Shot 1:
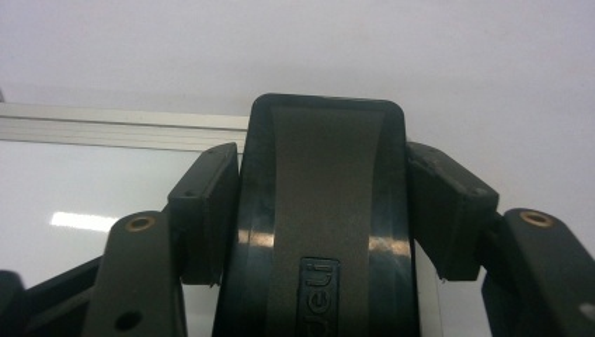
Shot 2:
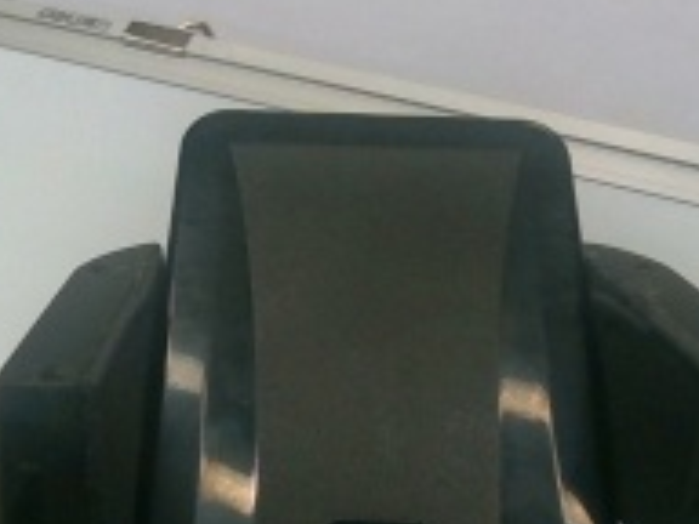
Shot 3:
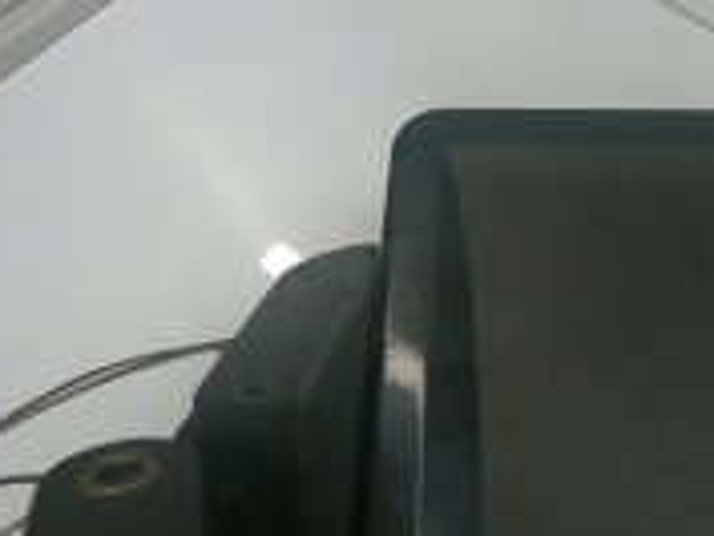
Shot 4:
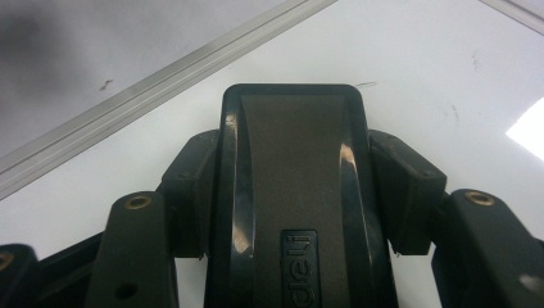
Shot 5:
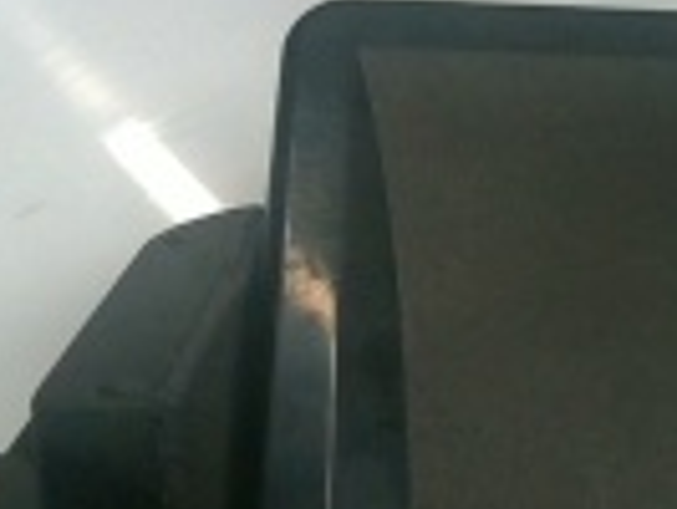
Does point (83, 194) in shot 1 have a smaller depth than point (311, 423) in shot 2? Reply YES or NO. NO
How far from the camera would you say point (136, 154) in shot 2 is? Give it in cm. 20
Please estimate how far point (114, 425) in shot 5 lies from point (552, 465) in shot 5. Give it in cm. 3
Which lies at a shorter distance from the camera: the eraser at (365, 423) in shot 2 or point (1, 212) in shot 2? eraser at (365, 423) in shot 2
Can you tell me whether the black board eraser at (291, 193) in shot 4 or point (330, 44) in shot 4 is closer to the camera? black board eraser at (291, 193) in shot 4
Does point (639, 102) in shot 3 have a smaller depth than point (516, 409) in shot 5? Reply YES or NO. NO
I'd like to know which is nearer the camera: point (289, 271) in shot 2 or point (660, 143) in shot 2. point (289, 271) in shot 2
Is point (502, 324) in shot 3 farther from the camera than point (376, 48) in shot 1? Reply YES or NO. NO
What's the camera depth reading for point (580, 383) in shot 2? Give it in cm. 8
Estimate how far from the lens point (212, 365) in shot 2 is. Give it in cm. 8
